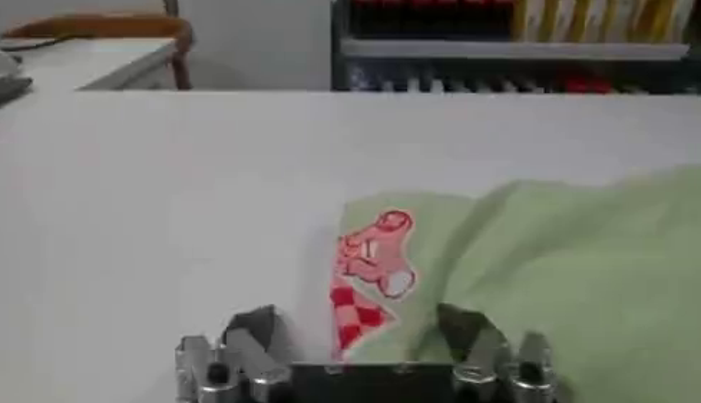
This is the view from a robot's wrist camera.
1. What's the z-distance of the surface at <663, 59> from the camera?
1.26 metres
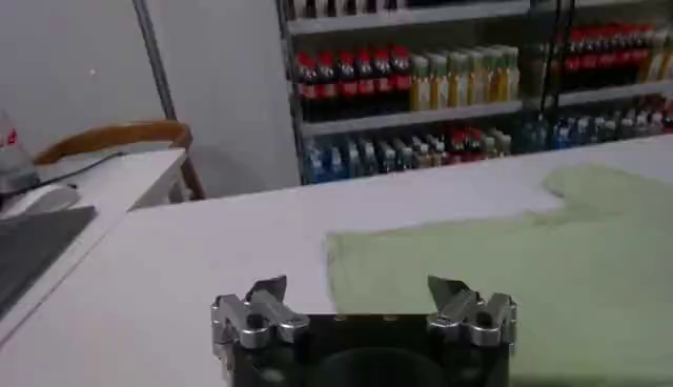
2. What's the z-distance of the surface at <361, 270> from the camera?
0.40 metres
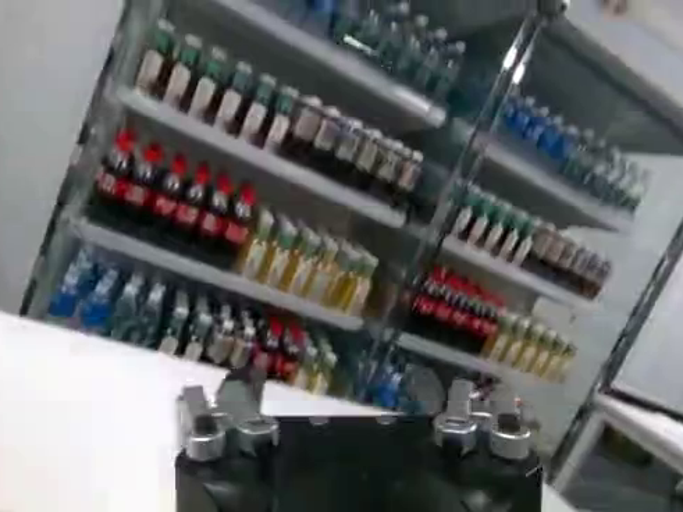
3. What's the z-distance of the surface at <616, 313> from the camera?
2.39 metres
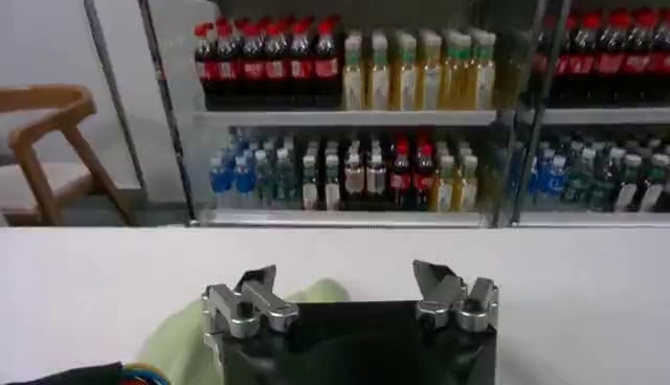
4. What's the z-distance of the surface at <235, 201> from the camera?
1.18 metres
